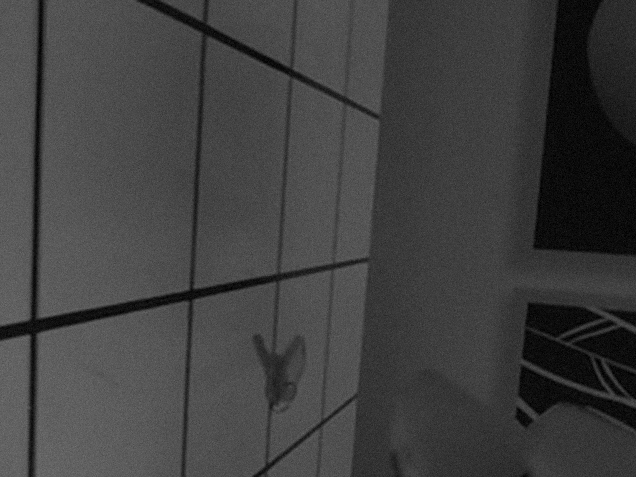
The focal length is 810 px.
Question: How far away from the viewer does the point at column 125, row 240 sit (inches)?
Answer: 10.3

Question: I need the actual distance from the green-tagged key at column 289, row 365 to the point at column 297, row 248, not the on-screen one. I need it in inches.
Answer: 2.5

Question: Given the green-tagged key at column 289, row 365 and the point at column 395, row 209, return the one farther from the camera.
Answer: point at column 395, row 209

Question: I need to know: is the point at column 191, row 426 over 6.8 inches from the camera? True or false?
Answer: True

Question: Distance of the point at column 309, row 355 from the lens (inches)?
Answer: 18.5

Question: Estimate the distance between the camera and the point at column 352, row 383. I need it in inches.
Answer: 22.7

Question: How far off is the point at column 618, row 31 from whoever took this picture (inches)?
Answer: 24.6

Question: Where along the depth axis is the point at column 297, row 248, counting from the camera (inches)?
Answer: 17.1

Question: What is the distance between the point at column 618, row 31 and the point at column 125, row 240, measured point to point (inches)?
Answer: 19.0

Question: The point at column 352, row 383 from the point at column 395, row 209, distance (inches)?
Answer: 6.3

